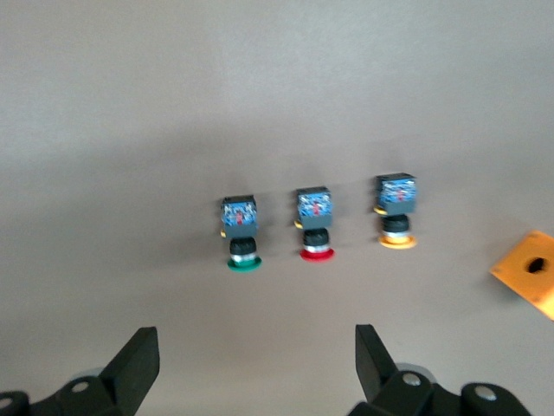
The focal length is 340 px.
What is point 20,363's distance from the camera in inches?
16.45

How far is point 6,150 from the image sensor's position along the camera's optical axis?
336 mm

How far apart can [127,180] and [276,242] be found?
17.4cm

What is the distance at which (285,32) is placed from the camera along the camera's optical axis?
0.315m

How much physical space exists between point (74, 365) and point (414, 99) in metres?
0.513

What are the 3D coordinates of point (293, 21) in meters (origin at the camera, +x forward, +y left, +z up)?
(0.312, -0.014, 0.176)

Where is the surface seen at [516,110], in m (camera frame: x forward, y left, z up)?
(0.350, -0.250, 0.104)

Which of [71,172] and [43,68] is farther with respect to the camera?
[71,172]

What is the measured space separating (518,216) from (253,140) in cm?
32.1

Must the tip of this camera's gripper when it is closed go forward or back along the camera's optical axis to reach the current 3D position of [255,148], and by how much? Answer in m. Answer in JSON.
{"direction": "forward", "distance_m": 0.186}

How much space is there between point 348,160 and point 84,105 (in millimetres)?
272

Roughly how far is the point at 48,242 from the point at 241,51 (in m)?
0.295

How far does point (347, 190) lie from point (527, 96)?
0.685 feet

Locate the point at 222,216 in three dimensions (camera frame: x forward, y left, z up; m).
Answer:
(0.343, 0.057, -0.007)

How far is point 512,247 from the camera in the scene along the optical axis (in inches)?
15.82

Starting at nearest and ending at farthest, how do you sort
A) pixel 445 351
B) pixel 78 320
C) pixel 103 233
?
pixel 103 233, pixel 78 320, pixel 445 351

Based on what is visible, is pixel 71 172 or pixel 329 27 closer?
pixel 329 27

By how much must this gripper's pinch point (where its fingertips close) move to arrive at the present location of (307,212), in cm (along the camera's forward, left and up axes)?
(18.0, -4.0, 5.6)

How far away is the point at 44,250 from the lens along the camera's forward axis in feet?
1.225

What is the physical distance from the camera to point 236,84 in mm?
328

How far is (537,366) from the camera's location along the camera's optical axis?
1.524 feet

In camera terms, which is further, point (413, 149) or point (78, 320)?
point (78, 320)

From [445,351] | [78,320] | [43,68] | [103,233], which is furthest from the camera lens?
[445,351]

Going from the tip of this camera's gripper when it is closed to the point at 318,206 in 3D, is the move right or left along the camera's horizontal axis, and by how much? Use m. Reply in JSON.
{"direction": "right", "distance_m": 0.052}

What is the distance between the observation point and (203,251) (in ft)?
1.259

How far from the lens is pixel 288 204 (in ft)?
1.218

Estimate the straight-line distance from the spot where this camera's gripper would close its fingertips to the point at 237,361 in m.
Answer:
0.307
